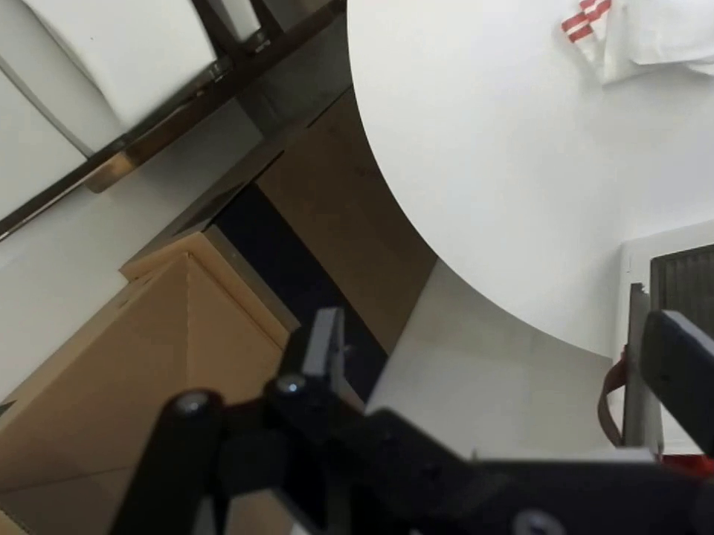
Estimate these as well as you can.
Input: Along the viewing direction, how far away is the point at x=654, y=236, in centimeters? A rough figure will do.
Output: 69 cm
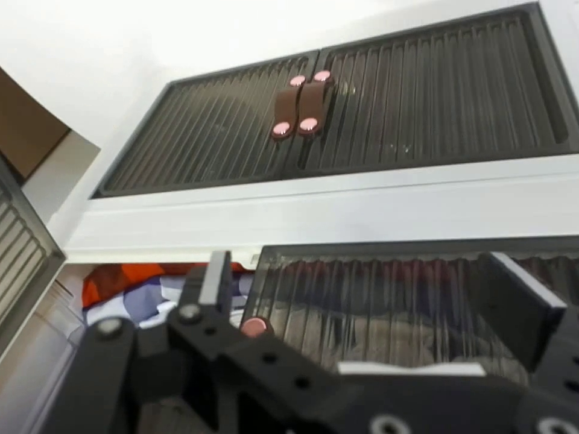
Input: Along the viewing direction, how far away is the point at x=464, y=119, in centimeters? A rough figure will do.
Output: 32 cm
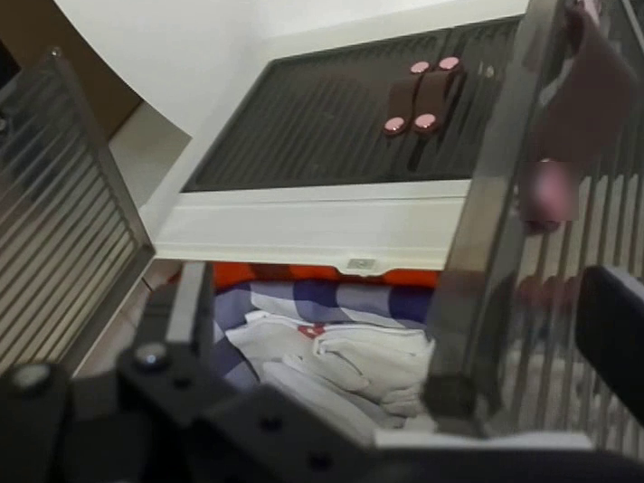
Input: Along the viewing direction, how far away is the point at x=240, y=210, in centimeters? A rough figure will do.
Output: 52 cm
